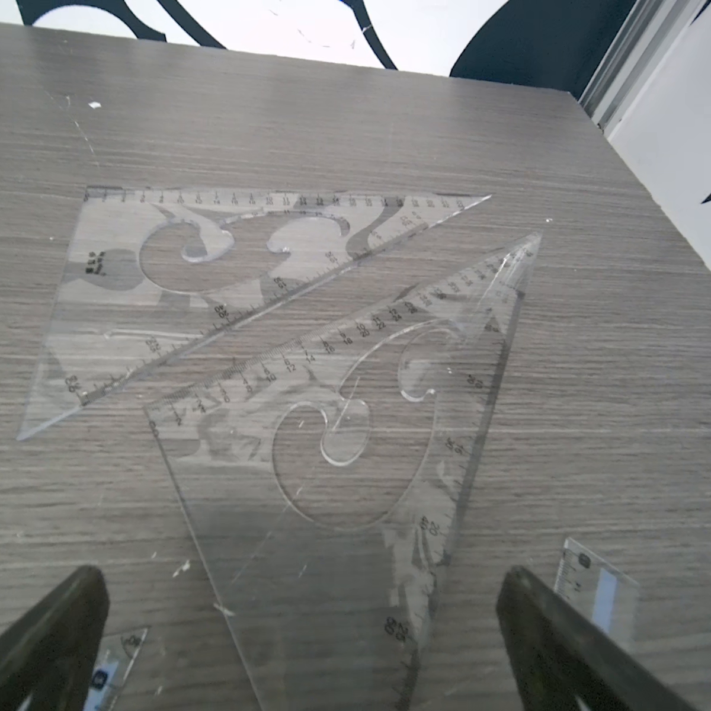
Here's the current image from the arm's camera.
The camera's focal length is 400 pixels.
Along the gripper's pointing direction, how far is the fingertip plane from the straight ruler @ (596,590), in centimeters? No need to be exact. 3
